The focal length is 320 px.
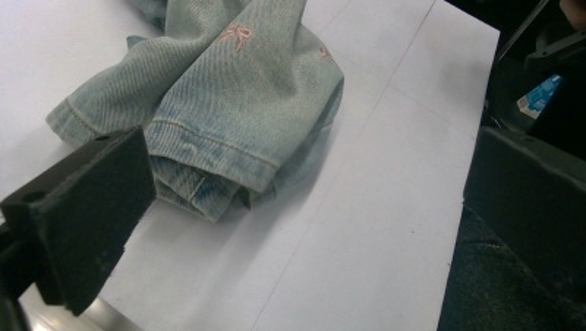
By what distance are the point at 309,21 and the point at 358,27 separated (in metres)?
0.063

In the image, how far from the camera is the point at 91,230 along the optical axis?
6.4 centimetres

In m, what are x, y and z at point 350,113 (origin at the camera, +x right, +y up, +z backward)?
(0.054, 0.048, -0.298)

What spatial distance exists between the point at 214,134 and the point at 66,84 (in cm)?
14.8

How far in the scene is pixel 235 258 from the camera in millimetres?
200

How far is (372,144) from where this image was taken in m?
0.285

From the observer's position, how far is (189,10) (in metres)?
0.179

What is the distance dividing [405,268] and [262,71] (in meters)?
0.169

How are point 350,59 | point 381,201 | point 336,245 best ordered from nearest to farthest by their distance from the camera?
point 336,245 → point 381,201 → point 350,59

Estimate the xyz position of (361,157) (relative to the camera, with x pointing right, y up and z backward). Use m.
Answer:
(0.058, 0.007, -0.273)

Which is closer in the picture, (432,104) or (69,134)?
(69,134)

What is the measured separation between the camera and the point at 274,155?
17.4cm

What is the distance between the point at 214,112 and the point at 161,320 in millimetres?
117

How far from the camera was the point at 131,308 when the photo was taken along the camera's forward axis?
0.558 ft

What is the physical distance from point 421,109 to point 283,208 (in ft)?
0.645

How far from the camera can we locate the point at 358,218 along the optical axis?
24.0 centimetres

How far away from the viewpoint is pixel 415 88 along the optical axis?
34.6 centimetres

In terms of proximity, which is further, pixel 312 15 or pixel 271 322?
pixel 312 15

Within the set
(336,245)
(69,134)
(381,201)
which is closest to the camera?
(69,134)

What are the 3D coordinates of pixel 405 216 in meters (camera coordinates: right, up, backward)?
(0.090, -0.040, -0.255)

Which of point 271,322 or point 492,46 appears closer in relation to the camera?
point 271,322

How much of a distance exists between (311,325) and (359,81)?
0.768ft

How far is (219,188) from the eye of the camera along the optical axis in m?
0.176
